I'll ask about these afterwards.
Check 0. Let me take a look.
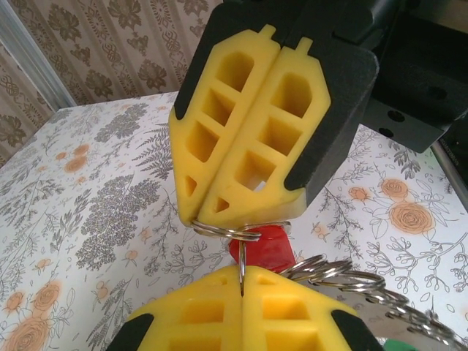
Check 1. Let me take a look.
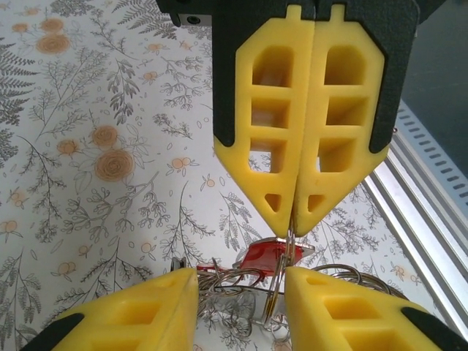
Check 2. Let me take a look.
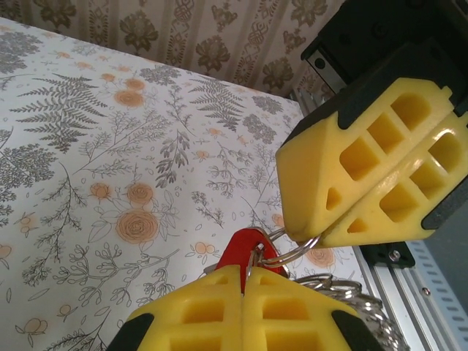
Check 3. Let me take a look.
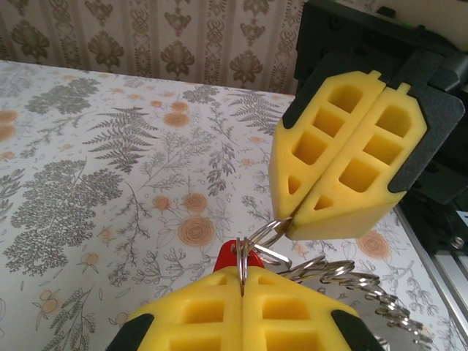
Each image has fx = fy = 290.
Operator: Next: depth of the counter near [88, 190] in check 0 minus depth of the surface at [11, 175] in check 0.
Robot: About -7.7 centimeters.
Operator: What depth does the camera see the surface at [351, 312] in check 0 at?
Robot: About 6.2 centimeters.
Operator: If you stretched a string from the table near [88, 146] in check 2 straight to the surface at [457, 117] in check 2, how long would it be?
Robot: About 33.6 centimeters.
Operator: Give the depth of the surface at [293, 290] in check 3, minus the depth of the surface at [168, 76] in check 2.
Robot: -41.5 centimeters.
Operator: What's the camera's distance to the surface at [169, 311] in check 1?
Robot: About 6.4 centimeters.
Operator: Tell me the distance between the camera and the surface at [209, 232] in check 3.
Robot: About 30.9 centimeters.
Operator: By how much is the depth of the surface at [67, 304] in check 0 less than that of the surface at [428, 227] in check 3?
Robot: 5.2 centimeters.
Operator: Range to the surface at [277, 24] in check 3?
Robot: About 53.5 centimeters.
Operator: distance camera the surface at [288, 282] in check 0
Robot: About 7.6 centimeters.
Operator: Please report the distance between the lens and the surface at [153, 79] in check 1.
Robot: About 36.5 centimeters.
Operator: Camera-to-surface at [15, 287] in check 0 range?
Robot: About 32.6 centimeters.
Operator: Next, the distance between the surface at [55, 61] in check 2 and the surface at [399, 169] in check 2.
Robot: About 48.3 centimeters.
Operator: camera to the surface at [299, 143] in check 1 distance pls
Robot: About 8.0 centimeters.
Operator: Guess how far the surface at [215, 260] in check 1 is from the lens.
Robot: About 26.1 centimeters.
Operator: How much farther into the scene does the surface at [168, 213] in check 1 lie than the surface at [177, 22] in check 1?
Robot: About 15.7 centimeters.
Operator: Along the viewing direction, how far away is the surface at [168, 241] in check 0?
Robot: About 32.8 centimeters.
